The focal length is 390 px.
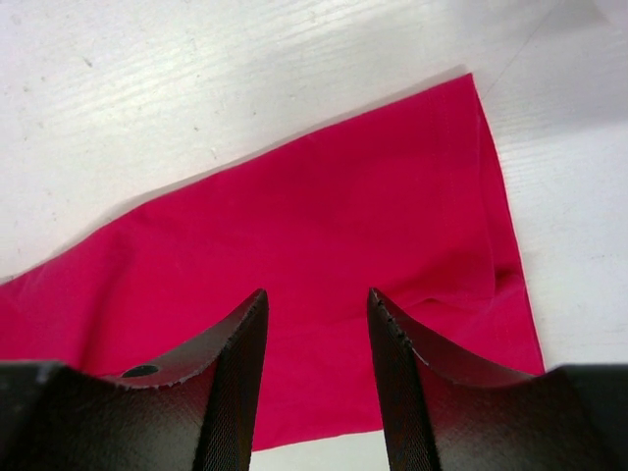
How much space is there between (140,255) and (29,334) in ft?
0.417

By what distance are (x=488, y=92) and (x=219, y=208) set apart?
0.529 feet

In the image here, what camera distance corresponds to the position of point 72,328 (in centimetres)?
28.7

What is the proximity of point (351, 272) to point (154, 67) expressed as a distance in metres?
0.161

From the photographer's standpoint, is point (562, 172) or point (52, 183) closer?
point (562, 172)

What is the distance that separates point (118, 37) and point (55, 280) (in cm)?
17.1

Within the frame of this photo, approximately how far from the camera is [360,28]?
0.186m

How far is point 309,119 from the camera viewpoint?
20.7cm

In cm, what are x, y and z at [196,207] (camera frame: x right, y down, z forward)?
(-7.6, -2.1, 23.5)

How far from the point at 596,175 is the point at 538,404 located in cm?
21.5

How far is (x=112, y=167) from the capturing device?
231 mm

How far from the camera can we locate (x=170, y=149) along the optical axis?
0.223 meters

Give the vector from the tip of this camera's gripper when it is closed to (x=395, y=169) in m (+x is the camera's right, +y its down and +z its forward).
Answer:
(0.042, -0.058, 0.064)

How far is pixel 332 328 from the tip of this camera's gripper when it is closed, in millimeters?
123

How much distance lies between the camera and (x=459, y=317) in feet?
0.815

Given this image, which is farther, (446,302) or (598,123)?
(446,302)

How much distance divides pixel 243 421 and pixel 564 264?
8.46 inches

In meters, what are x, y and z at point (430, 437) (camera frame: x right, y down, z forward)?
(0.019, 0.034, 0.066)

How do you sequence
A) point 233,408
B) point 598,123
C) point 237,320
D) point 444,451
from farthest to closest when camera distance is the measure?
point 598,123 → point 237,320 → point 233,408 → point 444,451

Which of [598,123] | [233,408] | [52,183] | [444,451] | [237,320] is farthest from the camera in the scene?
[52,183]

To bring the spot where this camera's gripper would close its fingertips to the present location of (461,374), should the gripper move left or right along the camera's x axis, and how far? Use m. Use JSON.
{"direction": "right", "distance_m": 0.027}

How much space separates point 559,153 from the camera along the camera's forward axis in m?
0.203

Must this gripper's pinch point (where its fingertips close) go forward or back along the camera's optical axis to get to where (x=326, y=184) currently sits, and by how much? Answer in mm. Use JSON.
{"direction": "forward", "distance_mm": 72}

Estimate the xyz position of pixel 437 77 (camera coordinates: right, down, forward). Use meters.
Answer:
(0.058, -0.083, 0.192)

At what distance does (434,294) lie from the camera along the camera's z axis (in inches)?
9.45

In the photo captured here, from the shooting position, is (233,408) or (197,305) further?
(197,305)

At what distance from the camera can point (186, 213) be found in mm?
237
